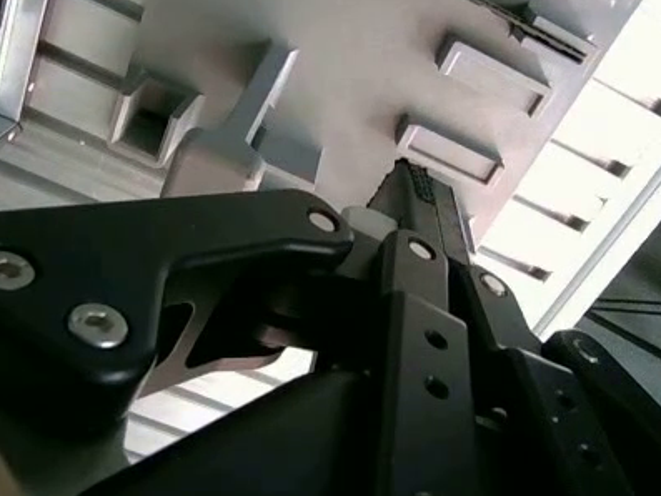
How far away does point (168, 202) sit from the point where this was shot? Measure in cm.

about 10.4 centimeters

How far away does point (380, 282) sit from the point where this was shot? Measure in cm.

about 11.1 centimeters

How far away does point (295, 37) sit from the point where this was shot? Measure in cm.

about 33.3 centimeters

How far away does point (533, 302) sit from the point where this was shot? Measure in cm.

about 41.5 centimeters

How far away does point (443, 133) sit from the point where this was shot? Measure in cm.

about 35.0 centimeters

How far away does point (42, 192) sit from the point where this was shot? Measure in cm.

about 40.0 centimeters

